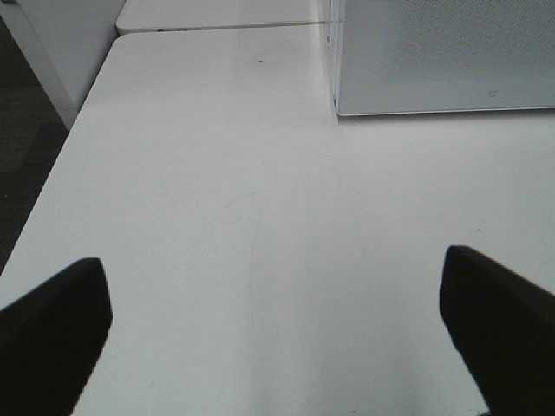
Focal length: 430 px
(1) Does point column 29, row 350 lie beyond 49 mm of the camera? Return JSON.
Solution: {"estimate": true}
(2) What is the distance between the camera and point column 243, row 271 in millimeters? No need to be exact. Return JSON.
Solution: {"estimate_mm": 409}
(3) Need the camera-distance difference: point column 66, row 15 minus point column 43, row 314. [millimeters] No need to be exact. Return JSON.
Solution: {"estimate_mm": 500}
(4) the depth at point column 460, row 252 in millimeters? No need to be exact. Return JSON.
Solution: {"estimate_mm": 112}
(5) How far away does point column 323, row 239 sit from the point where this was shot in millimeters? No need to be exact. Return JSON.
Solution: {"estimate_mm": 428}
(6) Camera-to-point column 336, row 220 range in millimeters? No need to be exact. Return JSON.
Solution: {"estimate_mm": 442}
(7) Please give distance of point column 460, row 252 from point column 43, row 314. [millimeters] No need to be exact. Return JSON.
Solution: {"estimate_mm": 100}
